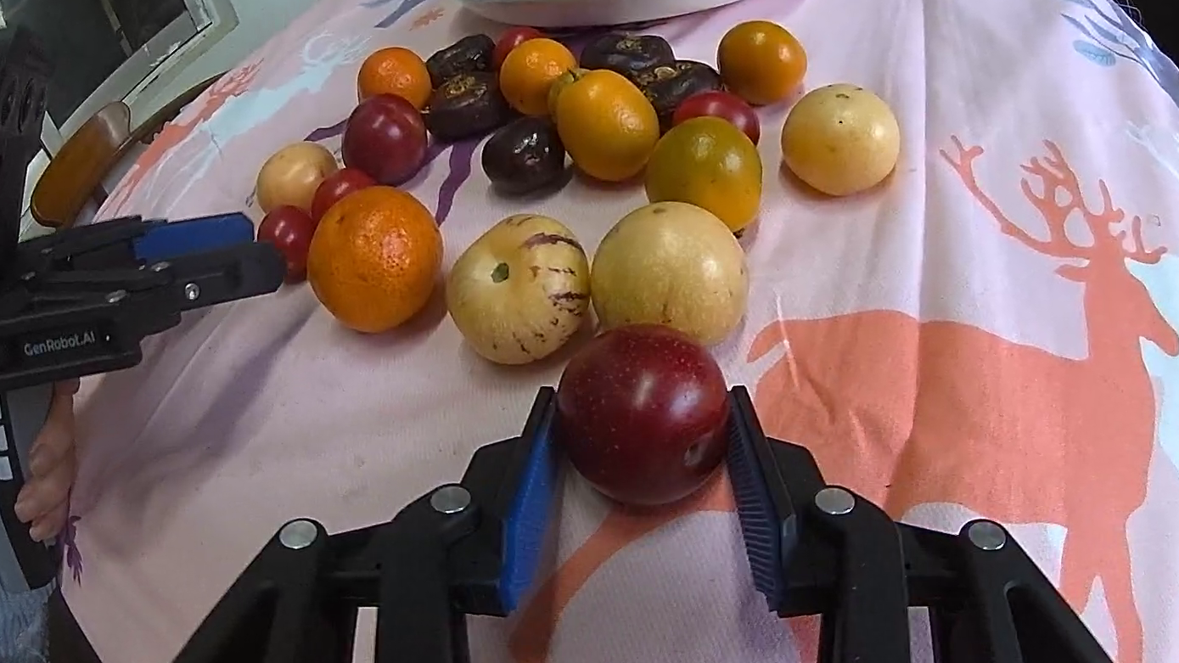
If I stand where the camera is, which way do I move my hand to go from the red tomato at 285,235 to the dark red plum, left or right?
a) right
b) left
a)
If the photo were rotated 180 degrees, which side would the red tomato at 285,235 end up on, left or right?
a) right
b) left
a)
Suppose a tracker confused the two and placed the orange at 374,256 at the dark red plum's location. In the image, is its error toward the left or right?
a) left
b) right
b)
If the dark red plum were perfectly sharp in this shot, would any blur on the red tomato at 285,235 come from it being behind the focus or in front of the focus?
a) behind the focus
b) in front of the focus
a)
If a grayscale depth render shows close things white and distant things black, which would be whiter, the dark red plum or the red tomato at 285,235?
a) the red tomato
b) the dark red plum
b)
